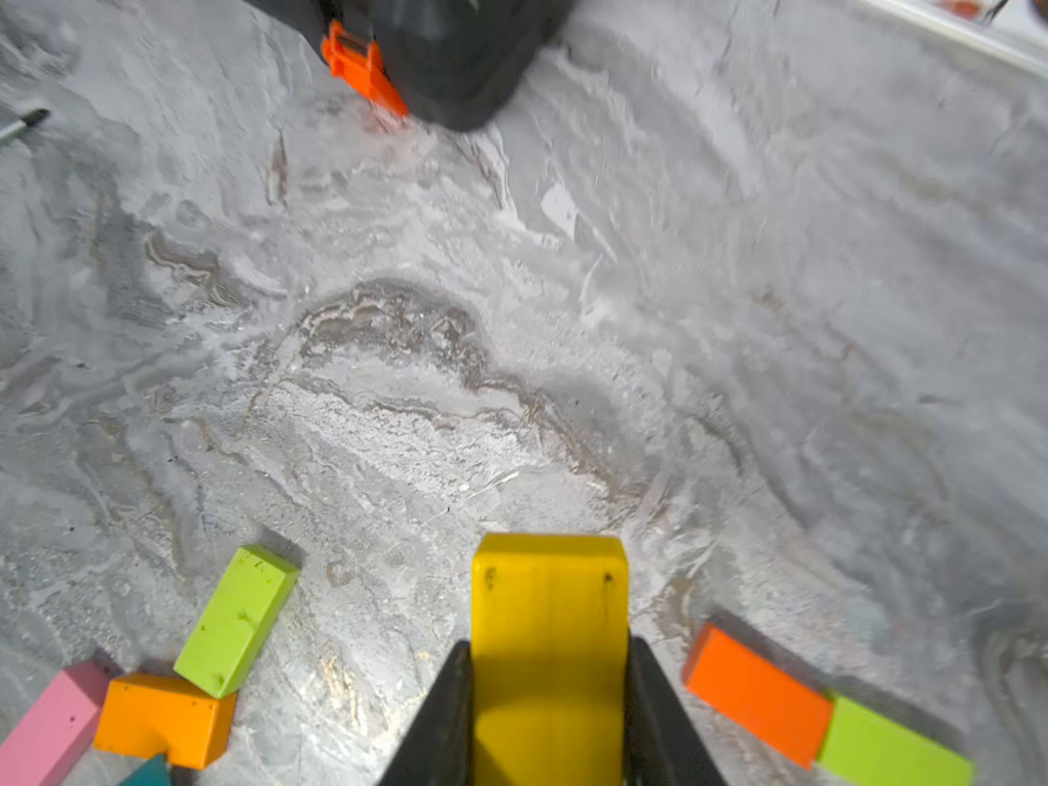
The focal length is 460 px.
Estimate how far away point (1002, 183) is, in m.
0.287
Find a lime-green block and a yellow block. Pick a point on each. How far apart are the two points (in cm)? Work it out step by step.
Lime-green block: pixel (217, 658), depth ≈ 22.6 cm
Yellow block: pixel (547, 583), depth ≈ 8.3 cm
Gap across the image ≈ 18.4 cm
Depth gap = 22.6 - 8.3 = 14.3 cm
Straight-line distance = √(gap across the image² + depth gap²) = √(18.4² + 14.3²) = 23.3 cm
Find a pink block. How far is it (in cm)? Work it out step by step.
Pixel: (29, 767)
Edge pixels: (19, 721), (74, 764)
Apparent span = √((74 - 19)² + (764 - 721)²) = 70 px
Actual span ≈ 3.2 cm
Depth = focal length × actual span / apparent span = 460 × 3.2 / 70 = 21.0 cm
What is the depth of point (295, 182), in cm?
29.9
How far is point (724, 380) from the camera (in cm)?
26.3
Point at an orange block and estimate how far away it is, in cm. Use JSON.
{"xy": [731, 678], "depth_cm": 21.3}
